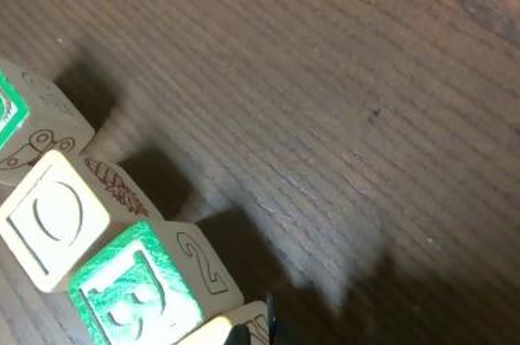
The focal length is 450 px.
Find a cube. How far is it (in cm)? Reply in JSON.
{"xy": [152, 285], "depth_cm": 11.1}
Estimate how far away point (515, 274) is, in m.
0.112
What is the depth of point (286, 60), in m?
0.138
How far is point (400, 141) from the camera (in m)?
0.124
